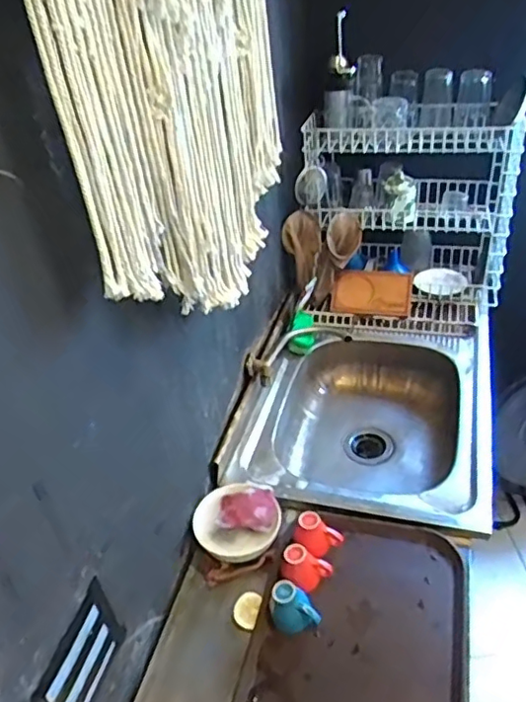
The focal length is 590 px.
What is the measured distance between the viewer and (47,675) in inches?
25.48

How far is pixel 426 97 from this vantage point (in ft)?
4.424

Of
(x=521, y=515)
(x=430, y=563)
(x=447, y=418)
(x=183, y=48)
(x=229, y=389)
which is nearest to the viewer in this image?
(x=183, y=48)

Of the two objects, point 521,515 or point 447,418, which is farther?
point 521,515

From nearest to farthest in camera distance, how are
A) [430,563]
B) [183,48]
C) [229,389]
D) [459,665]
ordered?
[183,48] < [459,665] < [430,563] < [229,389]

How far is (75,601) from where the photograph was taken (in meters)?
0.694

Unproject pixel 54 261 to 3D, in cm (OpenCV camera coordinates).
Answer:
(-20.8, -9.0, 59.0)

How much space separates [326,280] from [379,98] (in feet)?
1.438

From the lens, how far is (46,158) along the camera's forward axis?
0.574 meters

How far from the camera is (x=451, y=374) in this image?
1.365m

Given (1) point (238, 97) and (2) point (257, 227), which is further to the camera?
(2) point (257, 227)

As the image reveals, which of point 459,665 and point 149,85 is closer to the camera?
point 149,85

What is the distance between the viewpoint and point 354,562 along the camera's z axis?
0.964 metres

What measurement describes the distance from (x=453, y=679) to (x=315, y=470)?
0.518 meters

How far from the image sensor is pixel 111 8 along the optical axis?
0.552 meters

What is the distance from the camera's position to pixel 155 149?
2.147ft

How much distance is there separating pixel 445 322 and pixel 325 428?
391mm

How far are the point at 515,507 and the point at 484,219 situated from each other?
921 millimetres

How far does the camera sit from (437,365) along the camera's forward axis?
54.37 inches

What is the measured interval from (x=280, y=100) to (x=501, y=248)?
0.618m

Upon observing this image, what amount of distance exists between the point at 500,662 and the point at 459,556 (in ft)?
2.467

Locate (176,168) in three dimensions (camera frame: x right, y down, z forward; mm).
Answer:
(-103, -216, 698)

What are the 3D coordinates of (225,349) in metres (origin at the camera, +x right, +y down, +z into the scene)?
(-0.070, -0.004, 1.099)
